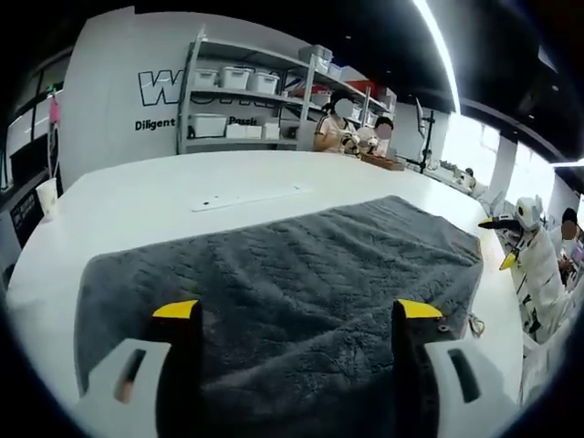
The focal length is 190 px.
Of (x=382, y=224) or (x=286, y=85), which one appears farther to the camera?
(x=286, y=85)

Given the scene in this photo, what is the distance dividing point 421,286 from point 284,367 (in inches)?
7.47

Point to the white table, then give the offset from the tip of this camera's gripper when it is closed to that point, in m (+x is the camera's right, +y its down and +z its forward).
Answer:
(137,201), offset (-0.318, -0.085, 0.168)

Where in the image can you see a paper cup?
(48, 195)

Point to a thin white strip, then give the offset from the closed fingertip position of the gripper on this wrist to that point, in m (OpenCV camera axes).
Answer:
[245,198], offset (-0.094, -0.089, 0.240)

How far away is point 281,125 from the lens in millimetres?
2731

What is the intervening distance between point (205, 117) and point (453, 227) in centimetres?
227.8

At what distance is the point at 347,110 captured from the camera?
1.484 meters

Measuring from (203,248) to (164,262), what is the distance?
0.169 ft

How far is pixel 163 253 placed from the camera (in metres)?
0.188

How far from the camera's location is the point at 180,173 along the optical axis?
0.469 m

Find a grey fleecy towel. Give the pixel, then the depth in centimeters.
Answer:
(274, 265), 20.6 centimeters

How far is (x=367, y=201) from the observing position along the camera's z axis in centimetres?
46.4

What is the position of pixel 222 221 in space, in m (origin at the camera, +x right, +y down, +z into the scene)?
(-0.111, 0.004, 0.278)

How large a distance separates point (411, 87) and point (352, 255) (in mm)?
6172

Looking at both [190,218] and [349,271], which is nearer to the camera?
[349,271]

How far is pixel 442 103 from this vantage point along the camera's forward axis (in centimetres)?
364.1

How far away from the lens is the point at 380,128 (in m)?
1.918

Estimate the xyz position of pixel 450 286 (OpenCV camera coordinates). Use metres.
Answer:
(0.216, 0.096, 0.192)

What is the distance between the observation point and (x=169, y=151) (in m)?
1.939

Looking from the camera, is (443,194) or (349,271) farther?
(443,194)
